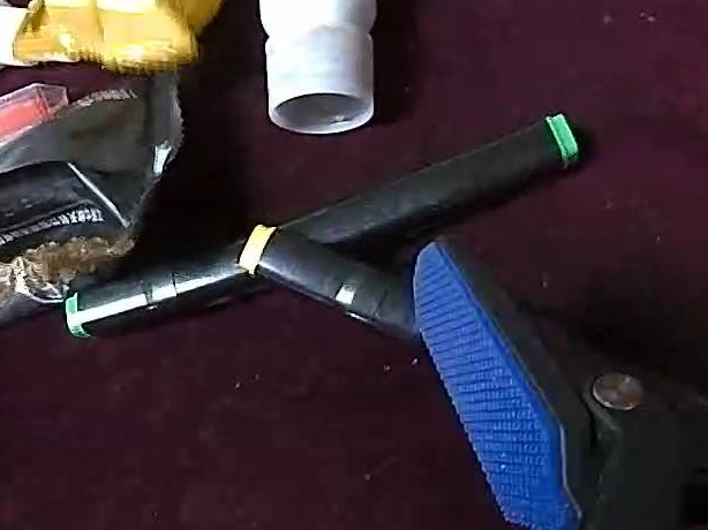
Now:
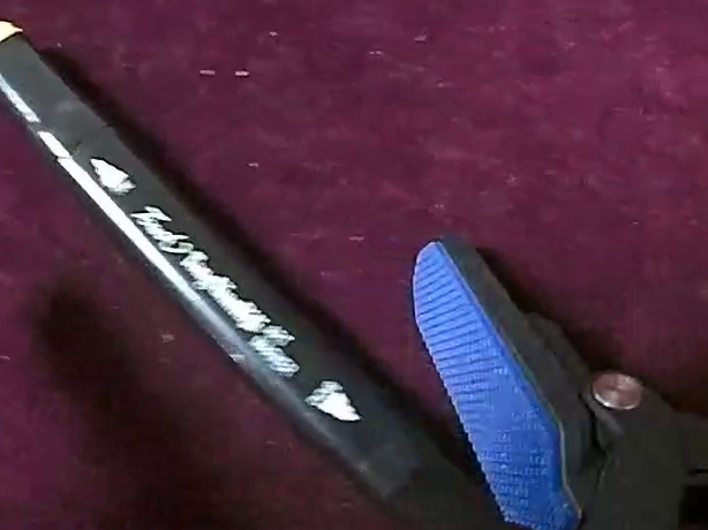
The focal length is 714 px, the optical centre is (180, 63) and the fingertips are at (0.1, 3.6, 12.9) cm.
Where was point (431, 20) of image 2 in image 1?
[547, 262]
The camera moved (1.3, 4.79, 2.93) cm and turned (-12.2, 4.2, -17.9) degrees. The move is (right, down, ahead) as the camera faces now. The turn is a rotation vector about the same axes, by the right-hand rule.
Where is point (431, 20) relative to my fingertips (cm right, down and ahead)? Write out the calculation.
In image 1: (547, 262)
Lens distortion: too large to triangulate
Depth ≈ 13.9 cm
Right of the camera ≈ 5.1 cm
Down from the camera ≈ -0.9 cm
Offset = (right, down, depth) - fingertips = (5.1, -0.9, 13.9) - (0.1, 3.6, 12.9) = (5.0, -4.5, 1.0) cm
If I closed now, would that point be between the fingertips? no
